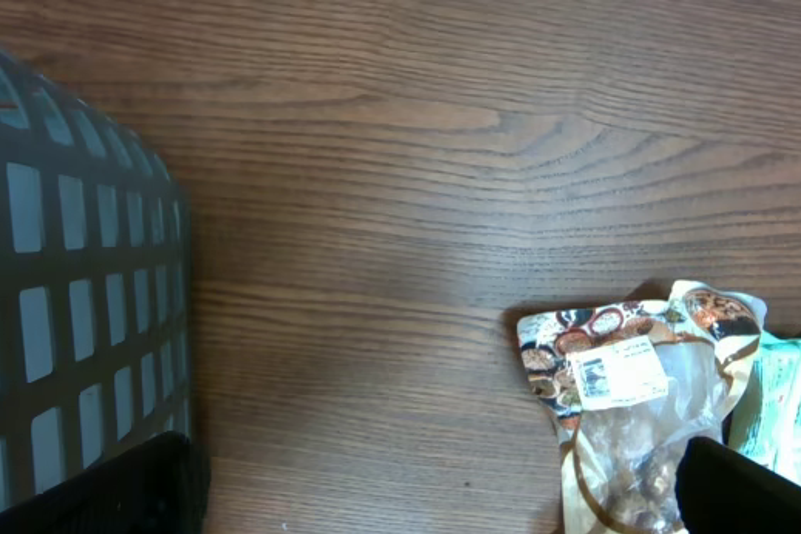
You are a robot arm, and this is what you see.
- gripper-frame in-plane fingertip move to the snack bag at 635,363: 11.2 centimetres to the right, 9.8 centimetres down
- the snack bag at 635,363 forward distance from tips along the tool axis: 16.7 centimetres
